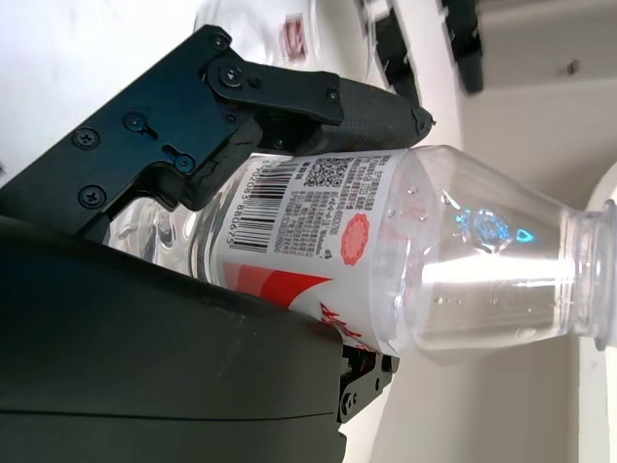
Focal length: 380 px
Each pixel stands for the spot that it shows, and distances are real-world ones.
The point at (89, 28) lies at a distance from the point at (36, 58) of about 27 millimeters.
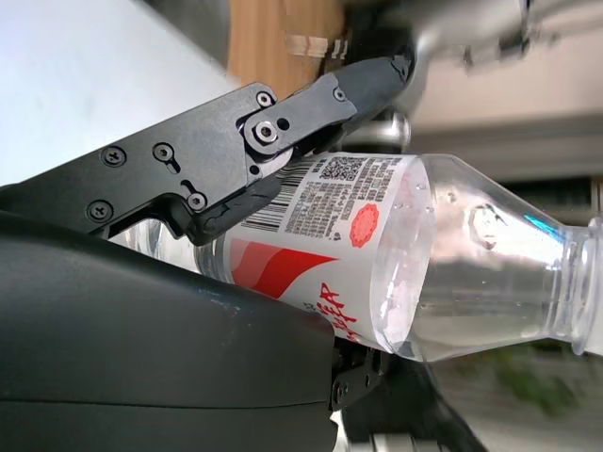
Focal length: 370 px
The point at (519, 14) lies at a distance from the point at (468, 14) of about 37 millimeters.
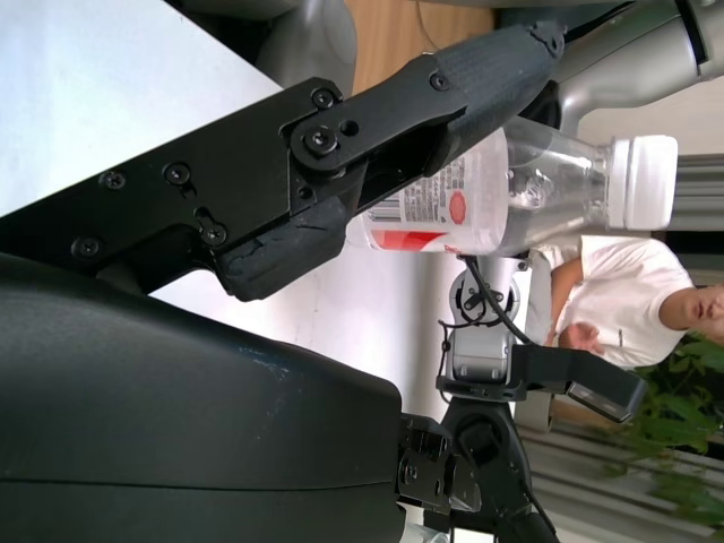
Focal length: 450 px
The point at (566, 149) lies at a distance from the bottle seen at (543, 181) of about 15 millimeters.
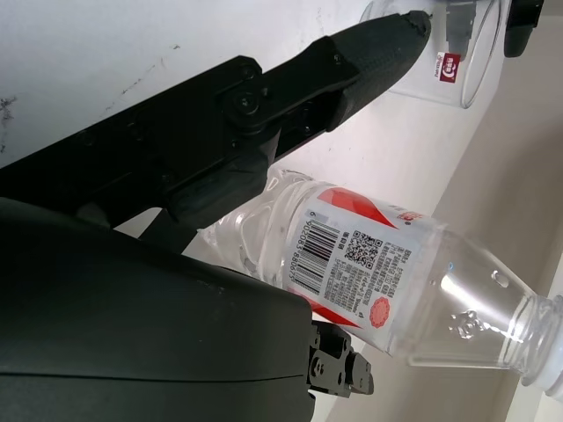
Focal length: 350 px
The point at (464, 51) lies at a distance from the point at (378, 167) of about 151 millimeters.
